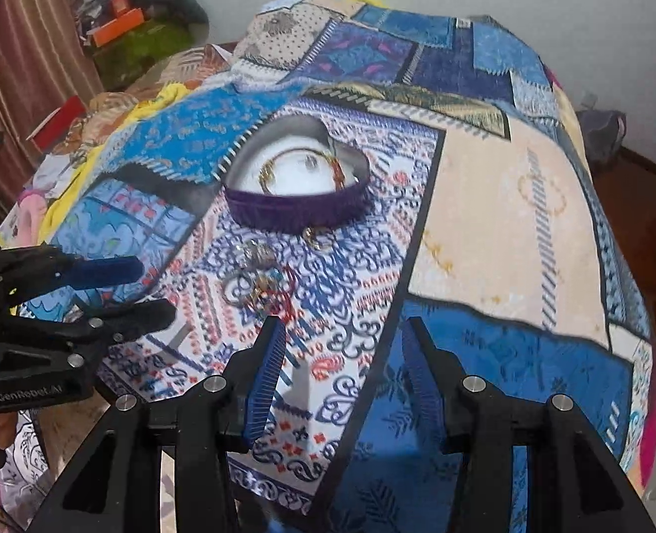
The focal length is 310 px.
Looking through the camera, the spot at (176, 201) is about 24.0cm away.
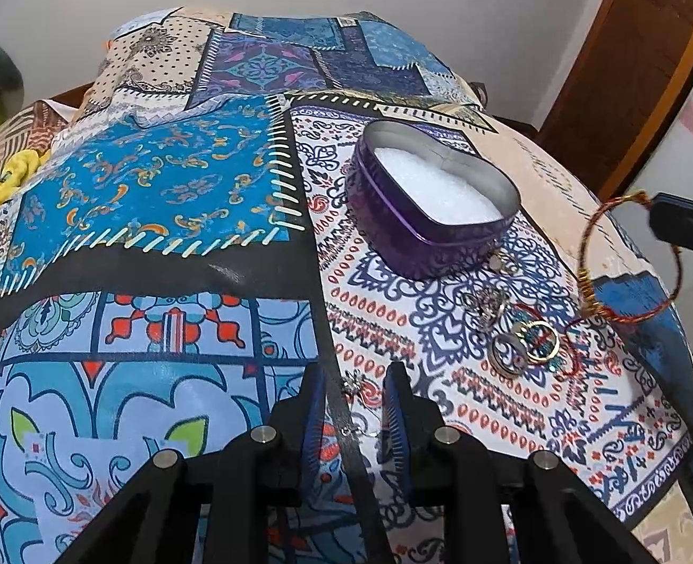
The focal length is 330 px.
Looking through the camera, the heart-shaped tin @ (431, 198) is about 16.4cm away.
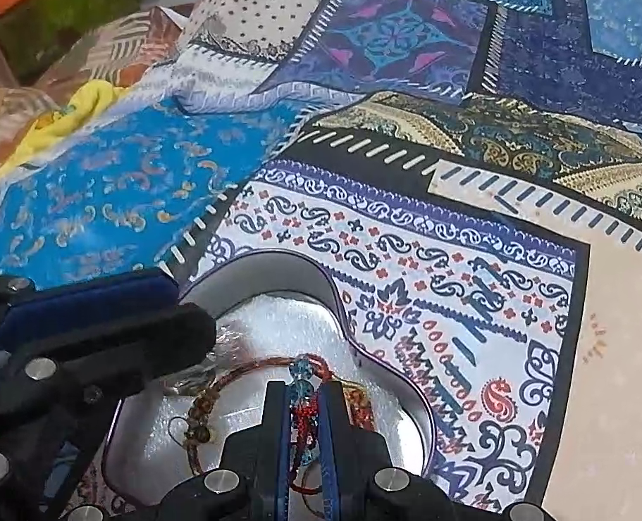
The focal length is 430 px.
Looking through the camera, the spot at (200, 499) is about 6.9cm away.
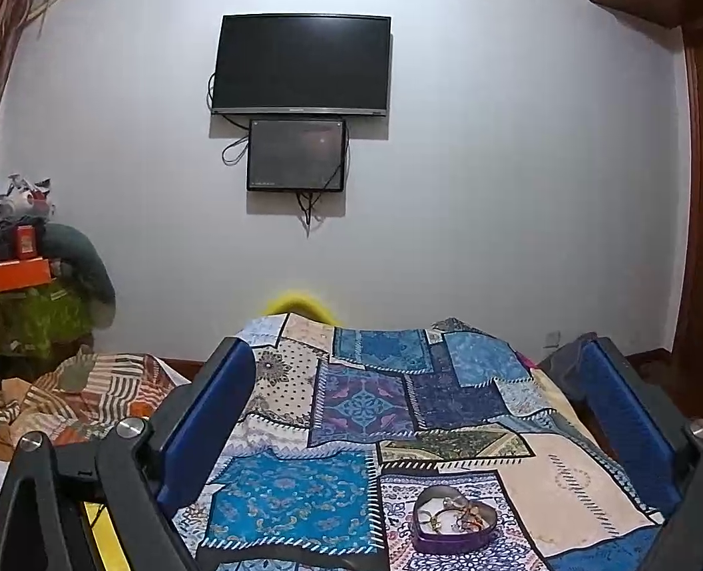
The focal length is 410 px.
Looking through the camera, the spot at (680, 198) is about 170.9cm away.
